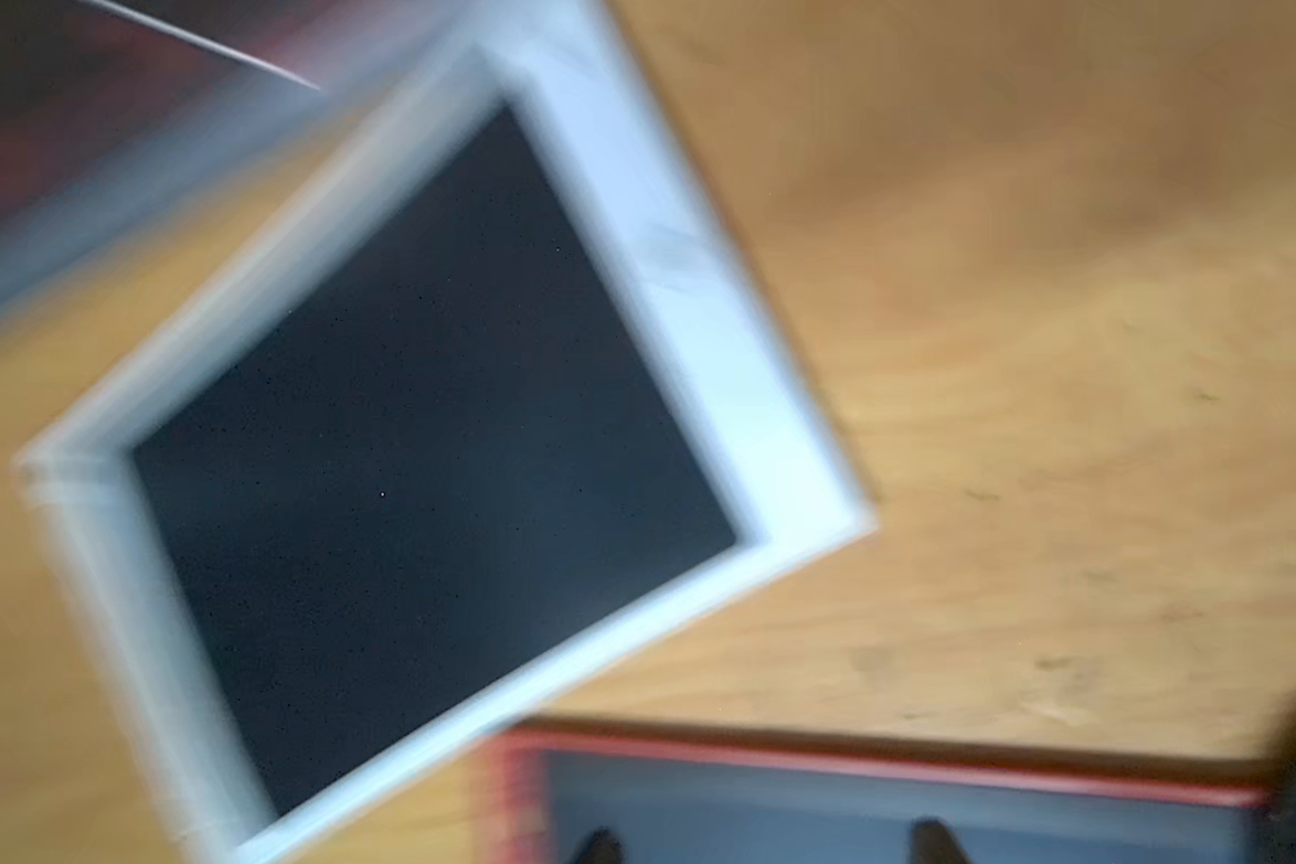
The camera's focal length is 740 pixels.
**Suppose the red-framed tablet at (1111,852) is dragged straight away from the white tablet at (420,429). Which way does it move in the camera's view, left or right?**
right

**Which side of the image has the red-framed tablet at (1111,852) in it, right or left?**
right

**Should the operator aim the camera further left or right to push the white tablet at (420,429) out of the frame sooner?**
right

